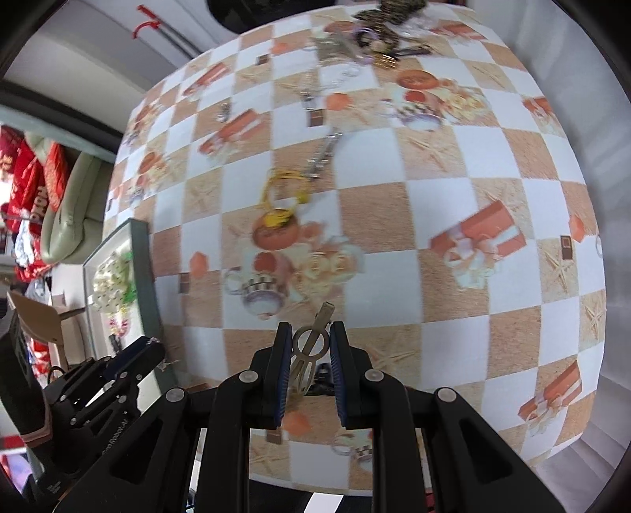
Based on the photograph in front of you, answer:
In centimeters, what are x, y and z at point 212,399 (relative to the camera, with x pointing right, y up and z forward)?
(-3.2, -4.2, 6.7)

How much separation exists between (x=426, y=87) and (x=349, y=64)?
103 mm

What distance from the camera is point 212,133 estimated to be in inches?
11.05

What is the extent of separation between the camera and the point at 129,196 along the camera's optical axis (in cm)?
33.5

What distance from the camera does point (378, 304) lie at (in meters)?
0.20

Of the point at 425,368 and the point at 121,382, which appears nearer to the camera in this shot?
the point at 121,382

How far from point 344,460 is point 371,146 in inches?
12.70

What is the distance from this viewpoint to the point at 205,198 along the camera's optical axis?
271mm

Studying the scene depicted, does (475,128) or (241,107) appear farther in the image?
(241,107)

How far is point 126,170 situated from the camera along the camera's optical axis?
1.148ft

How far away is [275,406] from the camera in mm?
65

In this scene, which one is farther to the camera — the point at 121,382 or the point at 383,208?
the point at 383,208

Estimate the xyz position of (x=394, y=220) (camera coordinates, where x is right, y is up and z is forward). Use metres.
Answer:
(0.076, 0.043, 0.205)

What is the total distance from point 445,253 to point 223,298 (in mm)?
226

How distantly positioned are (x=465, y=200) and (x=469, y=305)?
9.6cm

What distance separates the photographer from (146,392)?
0.28 meters

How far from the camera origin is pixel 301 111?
242 mm
